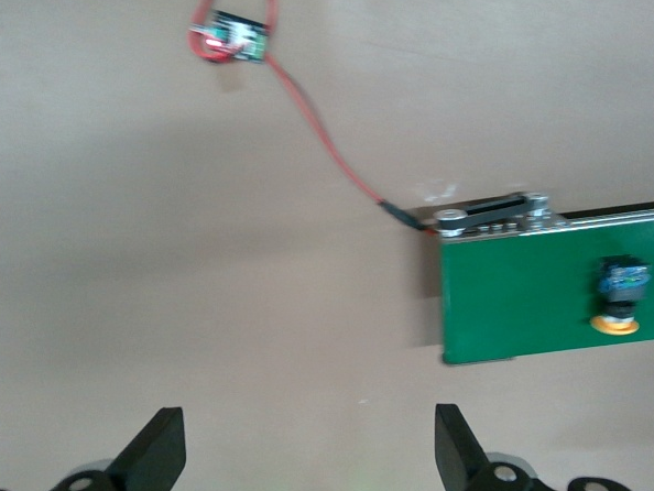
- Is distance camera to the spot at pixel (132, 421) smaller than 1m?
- Yes.
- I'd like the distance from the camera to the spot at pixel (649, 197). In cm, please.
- Around 47.6cm.
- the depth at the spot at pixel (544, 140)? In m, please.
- Around 0.451m.
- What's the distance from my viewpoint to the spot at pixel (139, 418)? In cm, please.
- Around 58.9cm.
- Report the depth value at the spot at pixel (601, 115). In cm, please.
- Around 44.1cm.
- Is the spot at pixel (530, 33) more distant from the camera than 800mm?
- No.
